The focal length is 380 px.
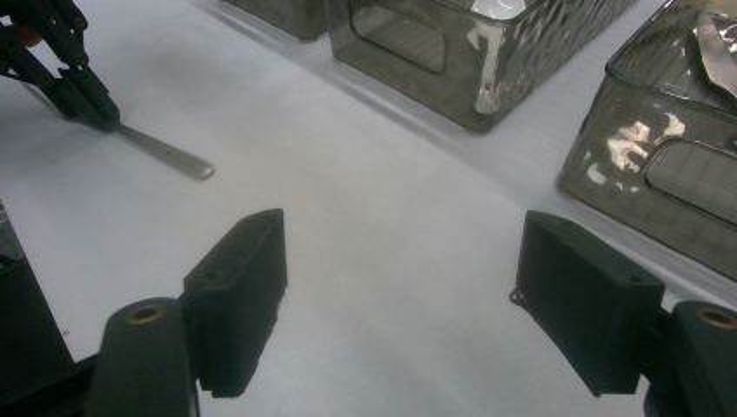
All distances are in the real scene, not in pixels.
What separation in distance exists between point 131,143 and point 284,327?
0.609 feet

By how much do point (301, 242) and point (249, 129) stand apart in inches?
4.20

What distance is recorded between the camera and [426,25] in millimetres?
219

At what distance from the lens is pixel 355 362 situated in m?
0.170

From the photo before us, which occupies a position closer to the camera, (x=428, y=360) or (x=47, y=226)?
(x=428, y=360)

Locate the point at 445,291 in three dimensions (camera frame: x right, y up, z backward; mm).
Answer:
(39, -41, -187)

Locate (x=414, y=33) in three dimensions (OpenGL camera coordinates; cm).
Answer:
(2.9, 10.7, -23.1)

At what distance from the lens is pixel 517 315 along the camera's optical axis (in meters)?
0.178

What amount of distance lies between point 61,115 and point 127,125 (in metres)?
0.062

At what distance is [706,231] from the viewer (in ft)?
0.560

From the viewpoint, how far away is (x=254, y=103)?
285 millimetres

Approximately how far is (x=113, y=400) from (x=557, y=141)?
258 mm

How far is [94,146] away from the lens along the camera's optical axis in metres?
0.268

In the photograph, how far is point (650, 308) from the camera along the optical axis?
0.067 metres

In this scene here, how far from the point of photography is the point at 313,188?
0.232 meters

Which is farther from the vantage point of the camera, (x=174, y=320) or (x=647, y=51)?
(x=647, y=51)

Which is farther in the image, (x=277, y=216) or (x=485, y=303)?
(x=485, y=303)

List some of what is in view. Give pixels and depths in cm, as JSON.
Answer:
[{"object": "handle", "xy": [164, 152], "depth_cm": 25.9}]
